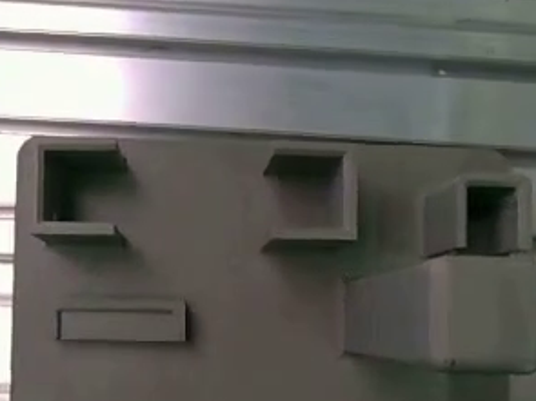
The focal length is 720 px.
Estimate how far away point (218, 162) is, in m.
0.314
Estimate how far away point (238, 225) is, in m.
0.313
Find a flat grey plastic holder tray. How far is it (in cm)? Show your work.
Pixel: (213, 285)
Edges: (12, 374), (511, 384)
Size in pixels = sqrt((511 - 12)**2 + (384 - 374)**2) = 499 px
True size ~ 21.9 cm
Distance from the camera = focal length * true size / size in pixels = 720 * 21.9 / 499 = 31.6 cm
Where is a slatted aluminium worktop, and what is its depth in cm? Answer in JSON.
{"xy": [249, 66], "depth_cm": 32.3}
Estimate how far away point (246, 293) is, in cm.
31.2
